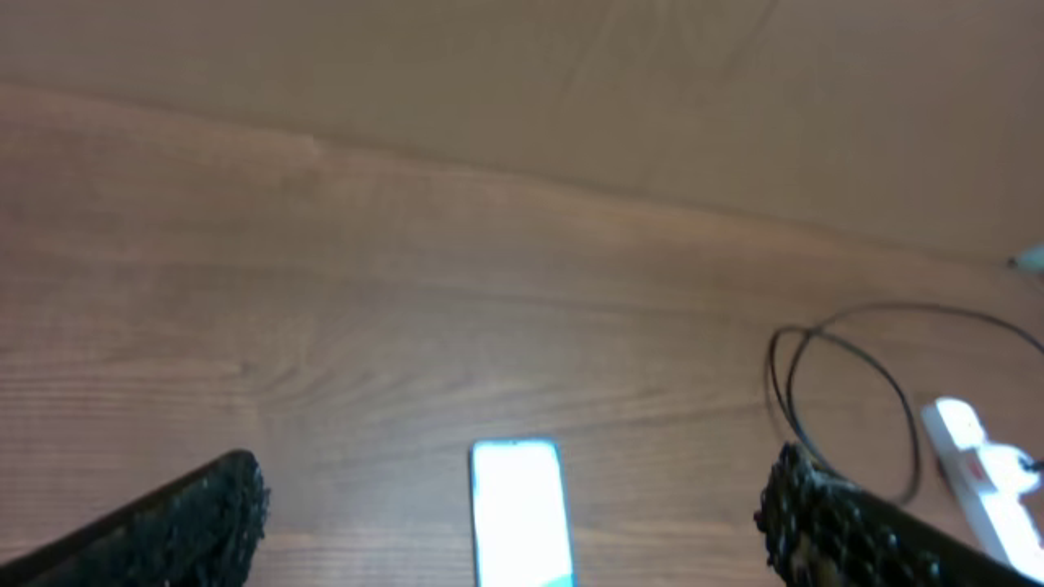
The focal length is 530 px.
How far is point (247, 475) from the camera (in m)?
0.091
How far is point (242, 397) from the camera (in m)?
0.402
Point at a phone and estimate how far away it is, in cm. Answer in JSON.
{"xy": [519, 519], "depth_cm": 41.3}
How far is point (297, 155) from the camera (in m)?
0.529
